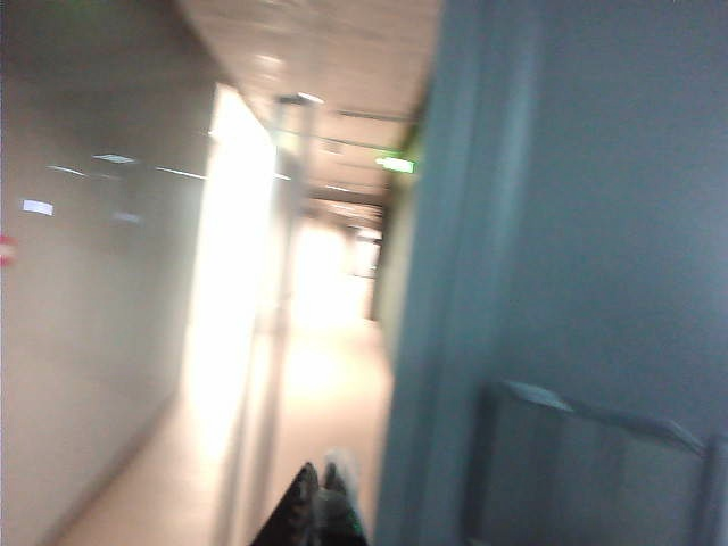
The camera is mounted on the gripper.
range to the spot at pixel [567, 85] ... 11.9 inches
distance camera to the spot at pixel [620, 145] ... 11.7 inches
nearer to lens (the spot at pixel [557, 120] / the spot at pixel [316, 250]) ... The spot at pixel [557, 120]
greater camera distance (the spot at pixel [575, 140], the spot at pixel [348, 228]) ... The spot at pixel [348, 228]
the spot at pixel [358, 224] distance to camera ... 159.5 inches
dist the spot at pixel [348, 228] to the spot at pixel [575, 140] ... 148.9 inches
